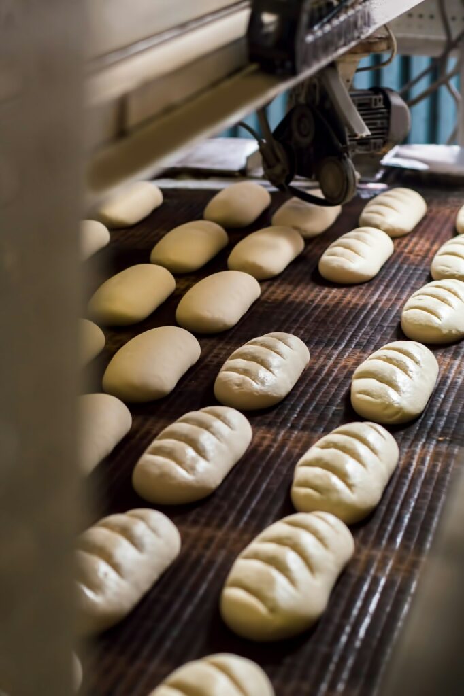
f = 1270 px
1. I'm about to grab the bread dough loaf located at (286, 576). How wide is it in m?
0.14 m.
